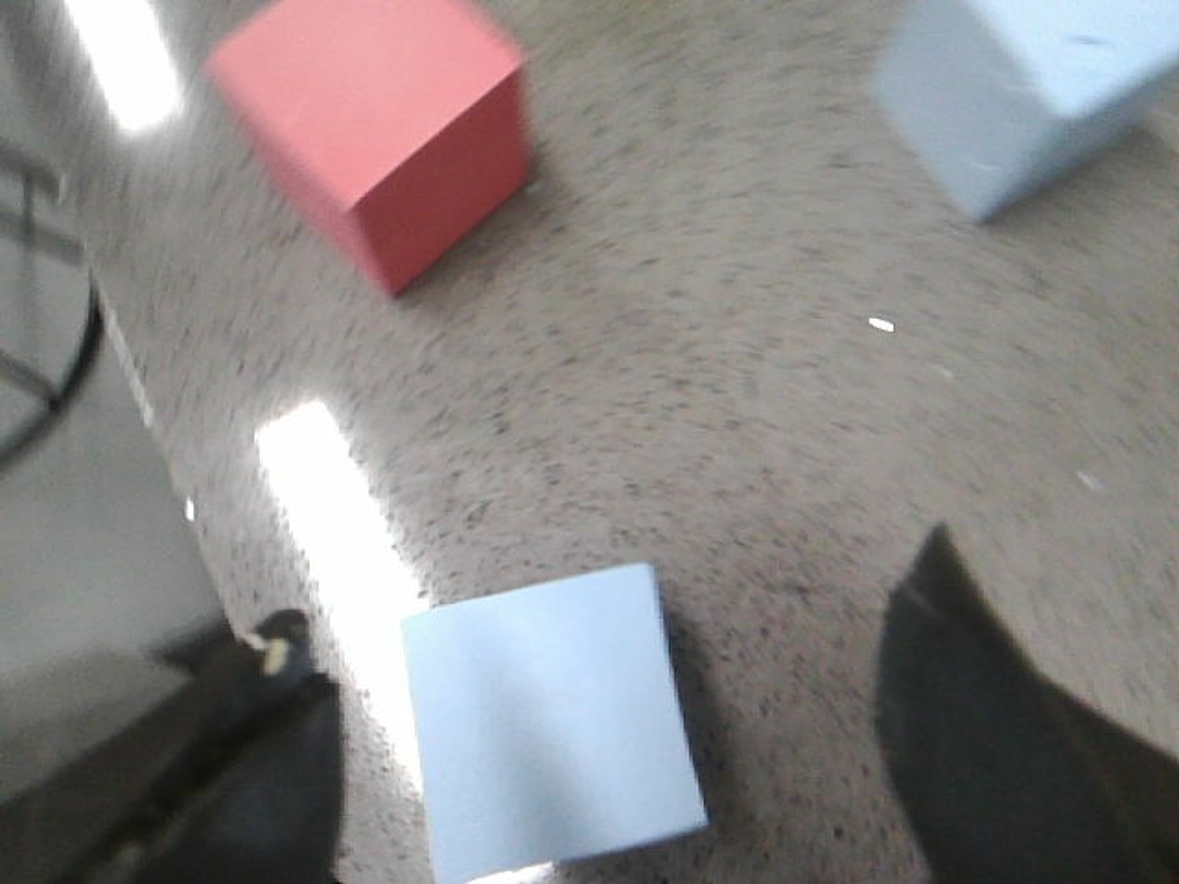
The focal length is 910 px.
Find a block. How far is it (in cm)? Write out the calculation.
Position in the image: (546, 709)
Endpoints: (420, 750), (675, 696)
Size in the image = sqrt((675 - 420)^2 + (750 - 696)^2) = 261 px
Physical size: about 5.6 cm
Depth = focal length * physical size / size in the image = 910 * 5.6 / 261 = 19.5 cm
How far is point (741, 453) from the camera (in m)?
0.275
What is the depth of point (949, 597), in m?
0.108
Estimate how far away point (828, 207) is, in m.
0.300
